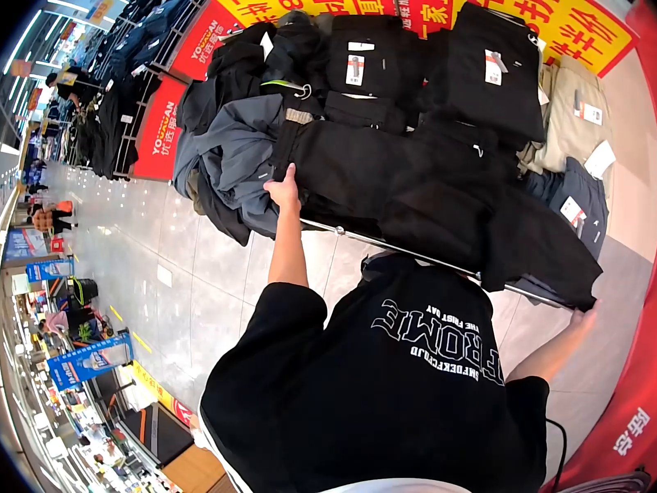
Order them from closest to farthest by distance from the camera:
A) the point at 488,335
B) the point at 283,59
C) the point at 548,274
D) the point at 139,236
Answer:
1. the point at 488,335
2. the point at 548,274
3. the point at 283,59
4. the point at 139,236

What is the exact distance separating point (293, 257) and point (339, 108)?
0.41m

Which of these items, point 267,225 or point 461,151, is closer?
point 461,151

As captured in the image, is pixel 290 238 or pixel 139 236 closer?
pixel 290 238

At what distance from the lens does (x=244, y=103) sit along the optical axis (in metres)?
0.55

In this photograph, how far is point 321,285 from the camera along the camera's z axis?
154.5 centimetres

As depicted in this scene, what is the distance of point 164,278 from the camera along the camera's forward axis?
1989 mm

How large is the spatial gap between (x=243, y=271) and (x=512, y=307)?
175.2cm

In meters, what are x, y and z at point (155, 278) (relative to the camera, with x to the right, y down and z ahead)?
(-1.717, 0.311, 2.050)

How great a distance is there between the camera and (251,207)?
63.9 cm

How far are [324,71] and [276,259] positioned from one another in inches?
23.01

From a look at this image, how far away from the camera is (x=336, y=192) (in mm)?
622

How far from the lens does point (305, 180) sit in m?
0.64

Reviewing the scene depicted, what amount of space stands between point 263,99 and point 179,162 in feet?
1.41

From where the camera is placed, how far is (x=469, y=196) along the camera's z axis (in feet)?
1.55

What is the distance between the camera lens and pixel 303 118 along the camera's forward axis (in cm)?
63.2

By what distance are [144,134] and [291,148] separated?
126.0 centimetres

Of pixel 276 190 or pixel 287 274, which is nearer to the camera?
pixel 287 274

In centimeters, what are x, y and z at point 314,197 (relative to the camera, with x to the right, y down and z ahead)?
(-4.2, -14.2, 72.9)

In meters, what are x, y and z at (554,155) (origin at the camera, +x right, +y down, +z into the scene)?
(0.539, -0.223, 0.395)

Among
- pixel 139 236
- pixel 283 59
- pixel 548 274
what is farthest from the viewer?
pixel 139 236

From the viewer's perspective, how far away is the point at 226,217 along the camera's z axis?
0.72m

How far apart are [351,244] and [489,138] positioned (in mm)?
1033
